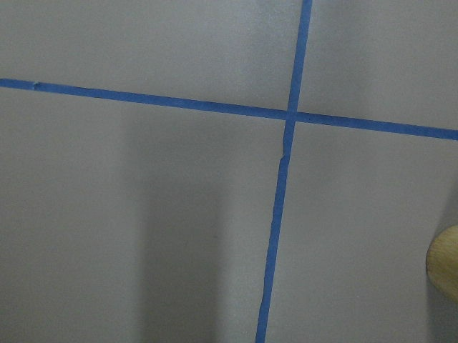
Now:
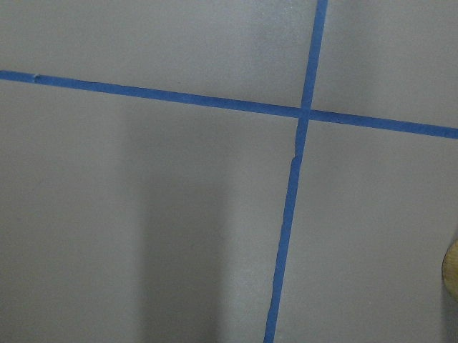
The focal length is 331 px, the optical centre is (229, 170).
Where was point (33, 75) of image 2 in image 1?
[33, 82]
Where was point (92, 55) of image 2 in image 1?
[89, 63]
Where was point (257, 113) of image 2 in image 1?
[246, 116]
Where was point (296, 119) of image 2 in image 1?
[283, 121]
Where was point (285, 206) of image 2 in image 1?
[275, 205]
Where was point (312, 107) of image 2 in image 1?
[298, 110]
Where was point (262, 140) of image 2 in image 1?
[252, 141]
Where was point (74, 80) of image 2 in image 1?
[72, 87]
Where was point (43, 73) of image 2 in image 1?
[42, 80]
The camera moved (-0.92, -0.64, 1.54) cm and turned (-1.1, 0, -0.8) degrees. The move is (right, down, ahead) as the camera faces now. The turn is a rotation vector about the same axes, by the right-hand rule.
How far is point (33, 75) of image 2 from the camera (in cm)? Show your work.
Same point in image 1: (33, 82)
Lens distortion: small
Corrected for the turn = (33, 82) rotated by (1.1, 0, 0.8) degrees = (33, 72)
Disparity in y = 72 - 75 = -3 px, too small to triangulate
Depth ~ 35.2 cm
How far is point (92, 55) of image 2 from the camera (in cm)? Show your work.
Same point in image 1: (89, 63)
Lens distortion: small
Corrected for the turn = (89, 63) rotated by (1.1, 0, 0.8) degrees = (90, 54)
Disparity in x = 90 - 92 = -2 px, too small to triangulate
Depth ~ 34.6 cm
